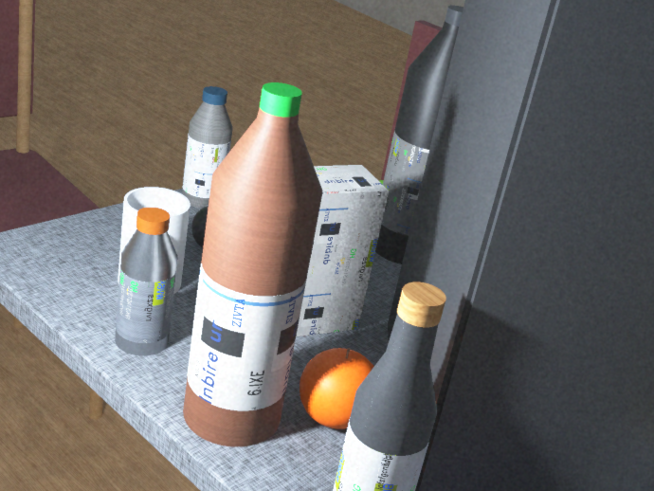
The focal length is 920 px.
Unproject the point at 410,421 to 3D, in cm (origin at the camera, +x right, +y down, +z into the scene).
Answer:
(5.8, 12.2, 63.7)

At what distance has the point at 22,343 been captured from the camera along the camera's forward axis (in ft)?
7.094

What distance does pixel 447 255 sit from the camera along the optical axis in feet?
2.381

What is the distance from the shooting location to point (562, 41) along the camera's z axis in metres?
0.540

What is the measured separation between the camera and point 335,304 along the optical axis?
960 millimetres

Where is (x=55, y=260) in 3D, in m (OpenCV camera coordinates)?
(-0.298, 0.016, 1.011)

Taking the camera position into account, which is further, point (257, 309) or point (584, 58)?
point (257, 309)

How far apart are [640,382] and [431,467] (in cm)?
16.6

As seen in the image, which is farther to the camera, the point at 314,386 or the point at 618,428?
the point at 314,386

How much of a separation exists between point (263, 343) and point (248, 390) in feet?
0.156

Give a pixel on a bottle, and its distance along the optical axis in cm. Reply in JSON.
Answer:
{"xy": [146, 285], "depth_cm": 85.0}

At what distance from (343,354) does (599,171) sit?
32.8 cm

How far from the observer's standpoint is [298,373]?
90.5 cm

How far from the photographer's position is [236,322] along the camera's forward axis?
2.418 ft

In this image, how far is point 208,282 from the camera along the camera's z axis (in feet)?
2.424

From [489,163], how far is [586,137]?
0.260ft

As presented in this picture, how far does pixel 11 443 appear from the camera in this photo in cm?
187.4

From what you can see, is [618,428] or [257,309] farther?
[257,309]
